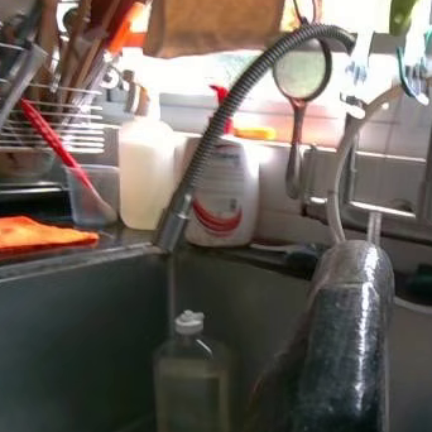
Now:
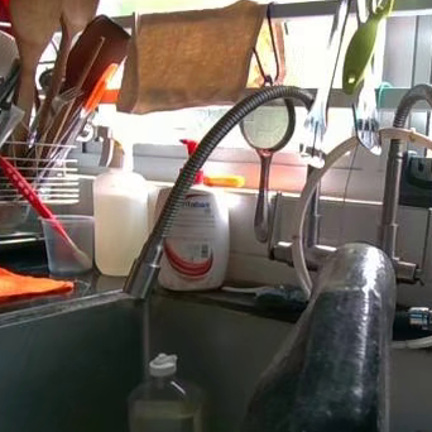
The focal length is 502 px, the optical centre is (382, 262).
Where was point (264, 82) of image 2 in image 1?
[300, 24]
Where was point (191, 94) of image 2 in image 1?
[221, 37]
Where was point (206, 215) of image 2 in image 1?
[235, 168]
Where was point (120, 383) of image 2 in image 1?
[145, 339]
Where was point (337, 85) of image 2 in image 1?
[382, 26]
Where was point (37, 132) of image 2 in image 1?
[60, 75]
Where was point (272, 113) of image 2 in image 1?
[307, 59]
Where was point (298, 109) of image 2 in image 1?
[336, 55]
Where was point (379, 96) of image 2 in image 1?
[427, 41]
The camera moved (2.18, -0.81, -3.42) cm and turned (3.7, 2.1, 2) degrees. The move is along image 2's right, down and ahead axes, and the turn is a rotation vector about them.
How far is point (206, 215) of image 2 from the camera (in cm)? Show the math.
Match in image 1: (235, 168)
Lens distortion: small
Corrected for the turn = (235, 168) rotated by (-3.7, -2.1, -2) degrees = (214, 206)
Parallax in y = 206 - 215 = -9 px, too small to triangulate
Estimated depth: about 62.6 cm
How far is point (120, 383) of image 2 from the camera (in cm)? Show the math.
Match in image 1: (145, 339)
Lens distortion: small
Corrected for the turn = (145, 339) rotated by (-3.7, -2.1, -2) degrees = (122, 383)
Parallax in x = 122 - 120 = 2 px, too small to triangulate
Estimated depth: about 62.8 cm
